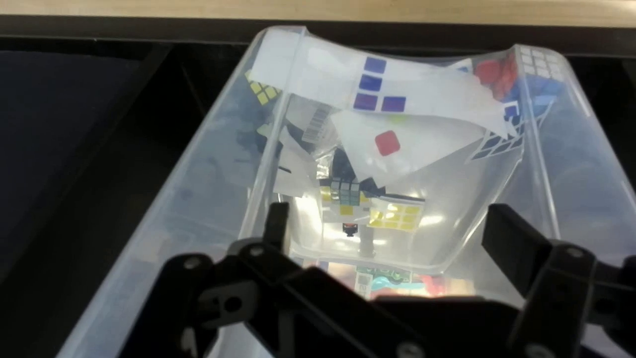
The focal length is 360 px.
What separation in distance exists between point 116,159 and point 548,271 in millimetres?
261

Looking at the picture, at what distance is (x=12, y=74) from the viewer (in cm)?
31.9

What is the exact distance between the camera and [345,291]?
9.1 cm

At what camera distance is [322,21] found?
308 millimetres

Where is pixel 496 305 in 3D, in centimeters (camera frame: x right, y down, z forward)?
(4.6, 3.3, 9.6)

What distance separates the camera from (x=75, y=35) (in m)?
0.33

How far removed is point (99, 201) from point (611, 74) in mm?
361

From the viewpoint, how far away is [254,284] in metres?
0.11

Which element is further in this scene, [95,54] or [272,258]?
[95,54]

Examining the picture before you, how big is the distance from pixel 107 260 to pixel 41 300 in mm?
49

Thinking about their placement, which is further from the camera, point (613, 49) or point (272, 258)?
point (613, 49)

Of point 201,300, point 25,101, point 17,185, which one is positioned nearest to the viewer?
point 201,300

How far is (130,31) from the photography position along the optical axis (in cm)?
32.5

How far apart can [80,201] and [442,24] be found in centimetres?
29.0

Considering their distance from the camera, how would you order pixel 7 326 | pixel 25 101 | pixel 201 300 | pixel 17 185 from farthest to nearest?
pixel 25 101
pixel 17 185
pixel 7 326
pixel 201 300

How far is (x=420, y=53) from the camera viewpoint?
27.3 cm

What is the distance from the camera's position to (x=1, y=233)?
0.22 metres

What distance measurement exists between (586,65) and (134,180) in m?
0.34

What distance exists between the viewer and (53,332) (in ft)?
0.72

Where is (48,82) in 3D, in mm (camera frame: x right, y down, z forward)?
(-228, -82, 307)

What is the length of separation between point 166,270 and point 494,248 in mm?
128

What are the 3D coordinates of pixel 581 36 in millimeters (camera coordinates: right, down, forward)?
(190, -105, 266)

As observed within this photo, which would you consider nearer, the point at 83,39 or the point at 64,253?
the point at 64,253
